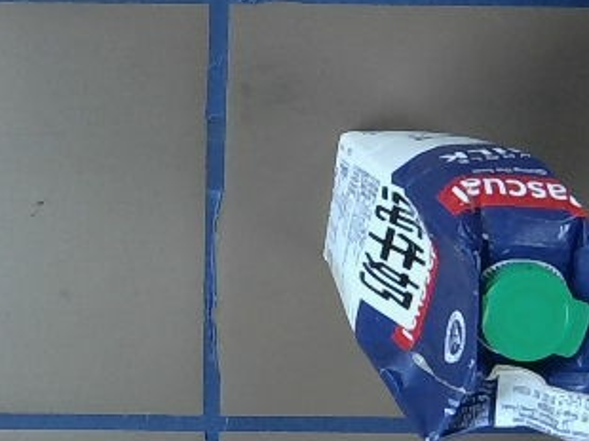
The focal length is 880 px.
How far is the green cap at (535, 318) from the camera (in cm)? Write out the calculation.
Real size ≈ 3.2 cm
Opposite edges: (535, 263), (535, 360)
Size in pixels = 360 − 263 = 97 px
Distance from the camera = focal length × real size / size in pixels = 880 × 3.2 / 97 = 29.0 cm
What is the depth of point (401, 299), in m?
0.34
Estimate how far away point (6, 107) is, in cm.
45.7
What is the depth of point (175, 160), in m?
0.47
